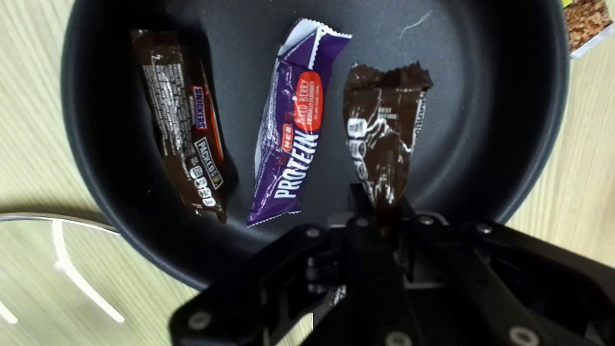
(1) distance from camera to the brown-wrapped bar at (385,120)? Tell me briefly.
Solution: In this image, the depth of the brown-wrapped bar at (385,120) is roughly 13.1 centimeters.
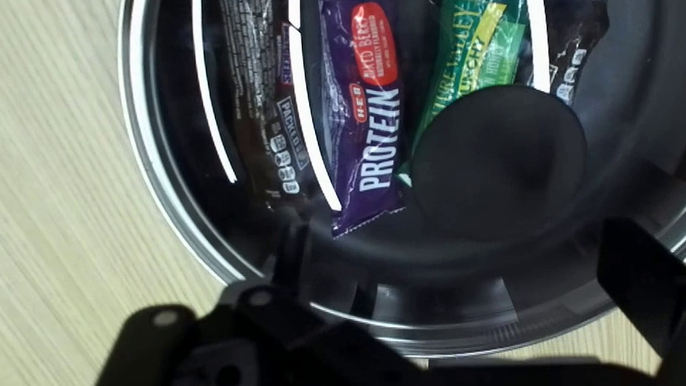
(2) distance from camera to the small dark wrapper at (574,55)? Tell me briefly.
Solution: In this image, the depth of the small dark wrapper at (574,55) is roughly 27.1 centimeters.
